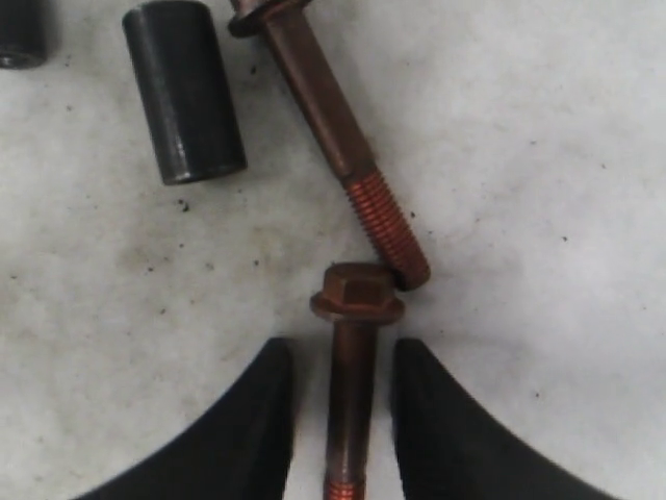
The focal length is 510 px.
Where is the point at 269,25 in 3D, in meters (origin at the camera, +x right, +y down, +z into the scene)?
(-0.013, -0.040, 0.101)

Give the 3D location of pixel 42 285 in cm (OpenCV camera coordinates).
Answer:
(-6.6, 1.3, 11.7)

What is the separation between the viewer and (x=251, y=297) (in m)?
0.118

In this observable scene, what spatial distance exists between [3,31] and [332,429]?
0.341 ft

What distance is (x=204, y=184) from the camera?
4.53 inches

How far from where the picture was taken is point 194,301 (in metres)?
0.118

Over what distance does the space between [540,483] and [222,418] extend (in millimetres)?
46

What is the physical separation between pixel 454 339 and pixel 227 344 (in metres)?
0.053

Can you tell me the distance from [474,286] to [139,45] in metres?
0.087

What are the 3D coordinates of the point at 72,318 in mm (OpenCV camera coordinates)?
(-59, 21, 118)

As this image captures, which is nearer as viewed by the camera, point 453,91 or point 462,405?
point 462,405

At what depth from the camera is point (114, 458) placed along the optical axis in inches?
4.78

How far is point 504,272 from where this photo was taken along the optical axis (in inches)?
4.67

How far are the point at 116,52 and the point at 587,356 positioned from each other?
0.126 m

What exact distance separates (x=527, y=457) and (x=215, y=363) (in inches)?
2.85

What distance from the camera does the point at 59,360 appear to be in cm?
11.9

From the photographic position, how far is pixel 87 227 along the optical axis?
4.55 inches

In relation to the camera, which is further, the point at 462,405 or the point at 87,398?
the point at 87,398

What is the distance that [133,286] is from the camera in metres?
0.117

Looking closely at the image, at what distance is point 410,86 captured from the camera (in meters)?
0.114
